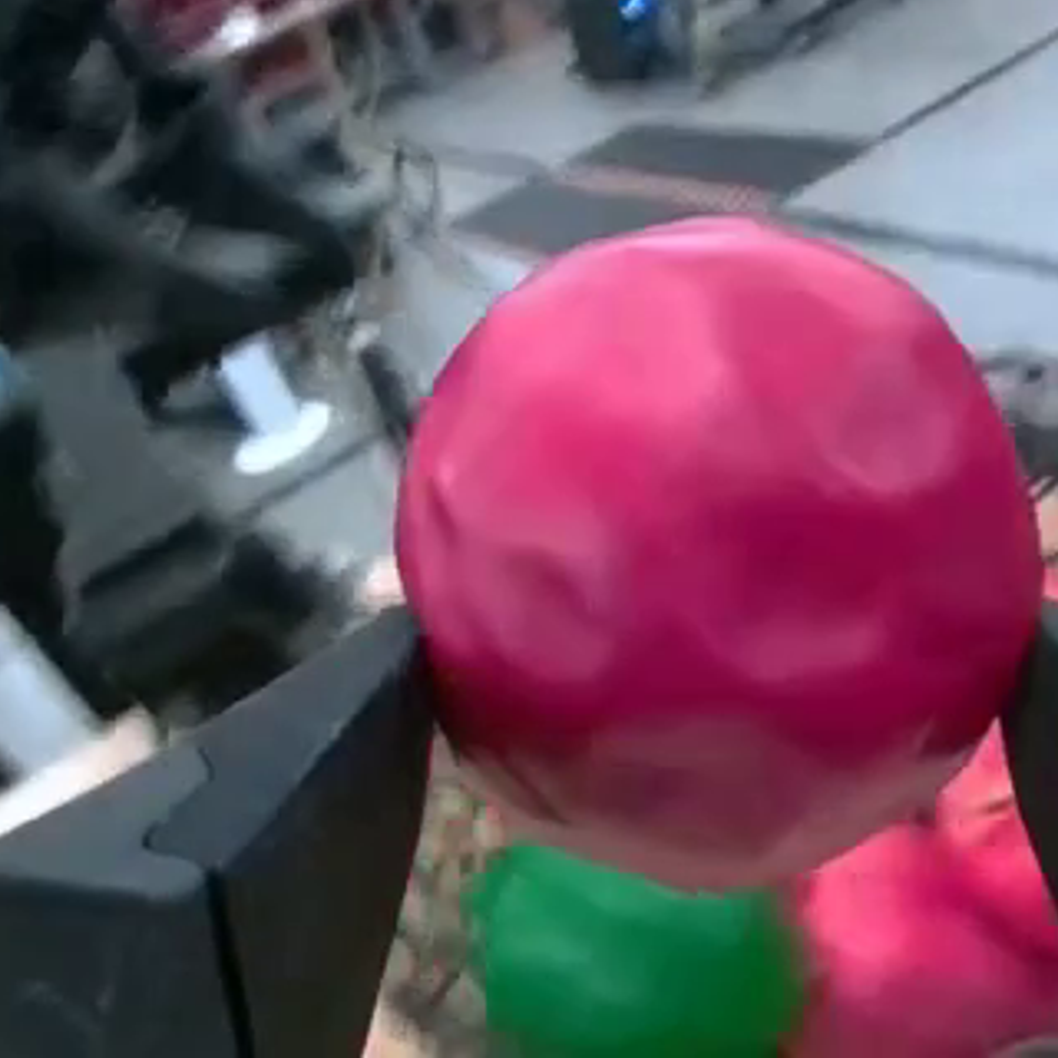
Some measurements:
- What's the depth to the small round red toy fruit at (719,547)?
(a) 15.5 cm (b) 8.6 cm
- b
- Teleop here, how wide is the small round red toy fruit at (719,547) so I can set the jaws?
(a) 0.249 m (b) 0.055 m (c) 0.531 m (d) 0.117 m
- b
